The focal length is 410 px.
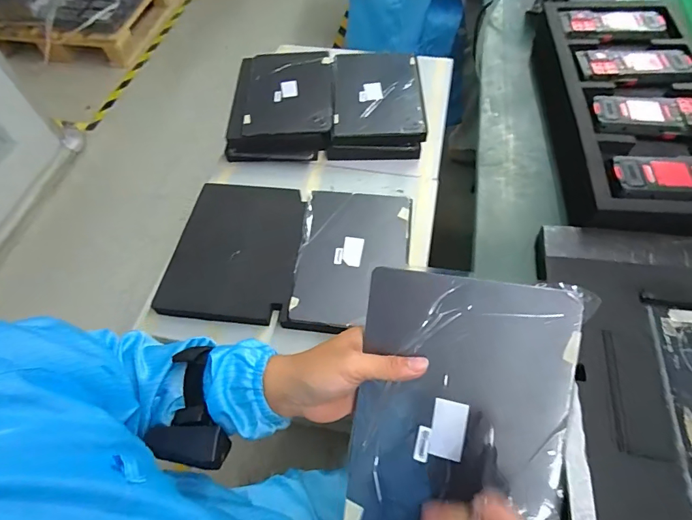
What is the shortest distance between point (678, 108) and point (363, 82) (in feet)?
1.699

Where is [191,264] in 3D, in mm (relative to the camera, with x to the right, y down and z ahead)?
(-248, 7, 663)

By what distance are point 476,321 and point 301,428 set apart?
32.80 inches

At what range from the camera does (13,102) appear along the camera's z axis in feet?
4.200

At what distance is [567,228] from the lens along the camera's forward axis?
0.537 m

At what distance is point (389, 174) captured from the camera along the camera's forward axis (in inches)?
31.46

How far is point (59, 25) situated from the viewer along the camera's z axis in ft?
5.627

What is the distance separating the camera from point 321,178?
0.778 m

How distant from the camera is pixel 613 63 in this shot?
64.8 cm

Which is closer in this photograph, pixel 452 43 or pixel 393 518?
pixel 393 518

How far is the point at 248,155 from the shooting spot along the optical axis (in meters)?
0.794

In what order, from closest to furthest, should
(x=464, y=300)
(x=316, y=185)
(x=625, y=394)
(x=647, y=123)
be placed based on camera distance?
(x=464, y=300) → (x=625, y=394) → (x=647, y=123) → (x=316, y=185)

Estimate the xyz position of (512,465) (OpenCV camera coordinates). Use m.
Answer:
(0.131, 0.162, 0.327)

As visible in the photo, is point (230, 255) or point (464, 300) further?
point (230, 255)

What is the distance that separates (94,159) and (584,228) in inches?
68.67

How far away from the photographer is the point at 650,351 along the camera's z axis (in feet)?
1.444

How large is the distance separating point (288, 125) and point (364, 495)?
63.1 cm

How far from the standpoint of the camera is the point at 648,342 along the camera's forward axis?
446 mm

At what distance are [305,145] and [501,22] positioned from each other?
1.591ft

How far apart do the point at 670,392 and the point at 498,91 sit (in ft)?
1.720

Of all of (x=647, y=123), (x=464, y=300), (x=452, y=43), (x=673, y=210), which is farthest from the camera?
(x=452, y=43)

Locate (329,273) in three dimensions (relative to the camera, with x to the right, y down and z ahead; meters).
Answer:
(-0.026, 0.021, 0.648)
